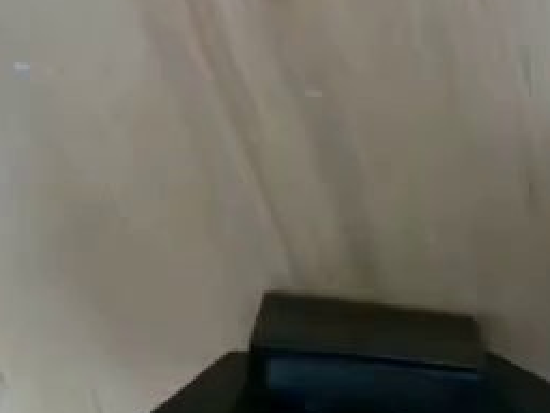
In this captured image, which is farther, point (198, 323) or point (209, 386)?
point (198, 323)

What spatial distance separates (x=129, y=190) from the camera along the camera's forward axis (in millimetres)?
107

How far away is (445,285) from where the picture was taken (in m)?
0.103

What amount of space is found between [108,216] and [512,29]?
0.064 metres

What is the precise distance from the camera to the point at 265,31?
0.323ft

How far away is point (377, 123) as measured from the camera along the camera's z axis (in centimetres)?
9.9

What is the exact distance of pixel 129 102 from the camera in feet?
0.340

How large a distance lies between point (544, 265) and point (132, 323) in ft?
0.212

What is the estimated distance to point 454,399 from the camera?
0.096 meters

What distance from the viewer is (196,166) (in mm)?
104

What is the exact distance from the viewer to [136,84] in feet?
0.337

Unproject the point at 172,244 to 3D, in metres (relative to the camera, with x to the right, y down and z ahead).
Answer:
(-0.016, 0.006, 0.108)

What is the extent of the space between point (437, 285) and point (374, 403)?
2.0 centimetres

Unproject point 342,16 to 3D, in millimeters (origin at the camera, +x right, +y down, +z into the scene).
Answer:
(9, -26, 96)

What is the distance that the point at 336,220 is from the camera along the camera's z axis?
103mm

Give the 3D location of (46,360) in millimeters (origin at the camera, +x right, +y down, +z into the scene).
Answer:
(-38, 26, 116)

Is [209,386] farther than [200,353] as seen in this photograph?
No

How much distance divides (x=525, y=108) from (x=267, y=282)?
0.148 feet

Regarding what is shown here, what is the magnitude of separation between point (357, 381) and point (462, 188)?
0.032m

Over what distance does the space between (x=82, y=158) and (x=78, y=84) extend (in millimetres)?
11
